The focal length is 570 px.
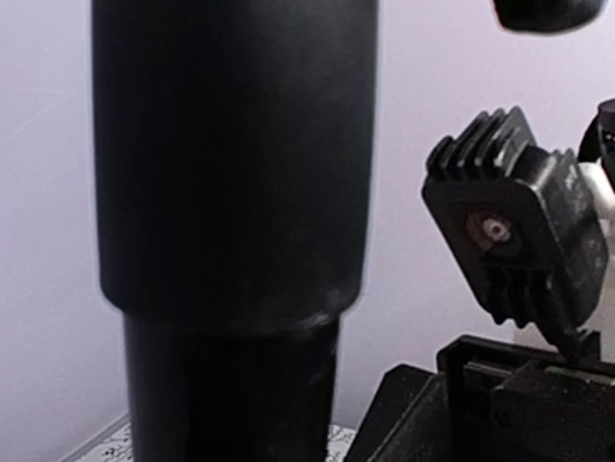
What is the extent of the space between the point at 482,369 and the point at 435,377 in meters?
0.019

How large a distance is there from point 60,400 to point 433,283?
0.417 m

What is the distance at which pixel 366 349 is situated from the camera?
2.164 feet

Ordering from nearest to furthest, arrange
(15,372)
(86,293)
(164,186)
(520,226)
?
(164,186), (520,226), (15,372), (86,293)

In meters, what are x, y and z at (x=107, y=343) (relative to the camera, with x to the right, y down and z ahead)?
(-0.221, 0.129, 0.604)

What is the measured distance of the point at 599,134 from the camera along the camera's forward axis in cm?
19.4

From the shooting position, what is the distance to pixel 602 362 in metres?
0.156

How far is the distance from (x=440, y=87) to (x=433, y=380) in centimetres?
45.0

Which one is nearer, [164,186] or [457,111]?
[164,186]

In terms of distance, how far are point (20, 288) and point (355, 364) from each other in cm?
38.8

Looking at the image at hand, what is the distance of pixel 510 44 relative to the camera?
531 millimetres

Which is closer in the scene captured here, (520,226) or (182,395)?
(182,395)

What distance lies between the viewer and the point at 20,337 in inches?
18.92

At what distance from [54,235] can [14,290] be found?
69 millimetres

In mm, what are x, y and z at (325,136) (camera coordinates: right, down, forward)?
(1, -6, 39)

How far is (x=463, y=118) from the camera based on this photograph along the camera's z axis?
1.852 feet

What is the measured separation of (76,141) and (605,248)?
19.49 inches

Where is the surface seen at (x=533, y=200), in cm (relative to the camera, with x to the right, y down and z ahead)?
(4.8, -0.6, 11.5)

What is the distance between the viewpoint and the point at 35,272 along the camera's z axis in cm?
48.9

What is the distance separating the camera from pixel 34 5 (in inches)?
17.00

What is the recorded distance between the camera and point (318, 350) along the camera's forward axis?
46mm

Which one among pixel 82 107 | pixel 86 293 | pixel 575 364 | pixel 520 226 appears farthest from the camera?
pixel 86 293

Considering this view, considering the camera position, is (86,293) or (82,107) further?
(86,293)
